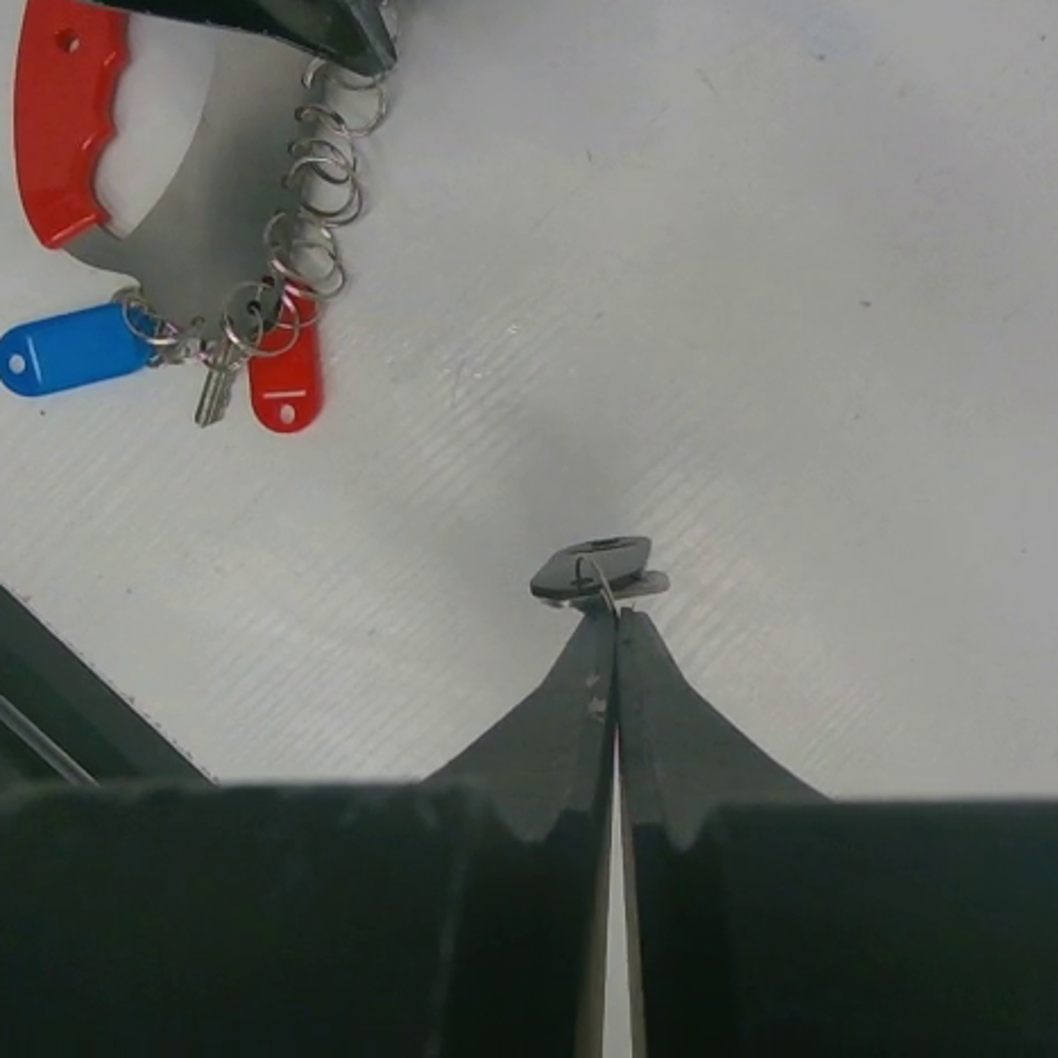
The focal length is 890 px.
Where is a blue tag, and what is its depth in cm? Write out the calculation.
Location: (44, 356)
Opposite edges: (61, 315), (78, 385)
Apparent size = √((78 − 61)² + (385 − 315)²) = 72 px
True size ≈ 2.1 cm
Distance from the camera = focal length × true size / apparent size = 890 × 2.1 / 72 = 26.0 cm
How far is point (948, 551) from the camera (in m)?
0.291
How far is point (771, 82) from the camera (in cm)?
27.4
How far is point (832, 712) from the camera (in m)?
0.293
